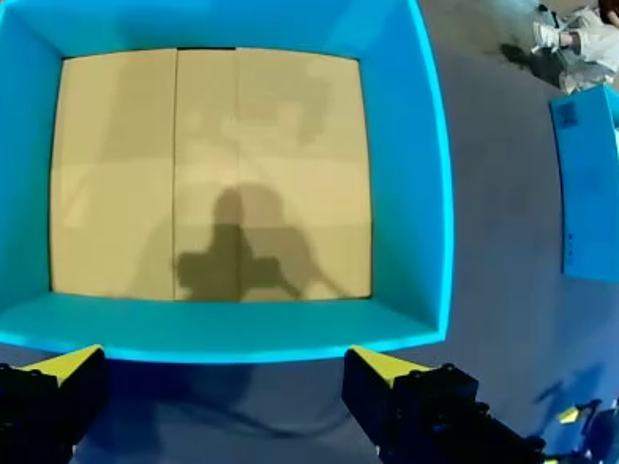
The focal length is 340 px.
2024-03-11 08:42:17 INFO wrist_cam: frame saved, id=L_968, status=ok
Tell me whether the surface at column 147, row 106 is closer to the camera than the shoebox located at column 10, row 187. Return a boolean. False
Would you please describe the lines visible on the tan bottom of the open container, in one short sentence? Straight seams run across the tan surface, dividing it into panels.
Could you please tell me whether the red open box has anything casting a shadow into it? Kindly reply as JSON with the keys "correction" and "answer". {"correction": "The open box is blue, not red.", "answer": "Yes, a dark shadow falls on its tan bottom."}
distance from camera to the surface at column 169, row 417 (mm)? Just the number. 320
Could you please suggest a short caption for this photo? Gripper above an empty blue box
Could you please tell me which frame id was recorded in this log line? L_968
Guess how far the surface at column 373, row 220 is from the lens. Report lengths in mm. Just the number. 367
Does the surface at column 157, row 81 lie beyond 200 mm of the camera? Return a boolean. True
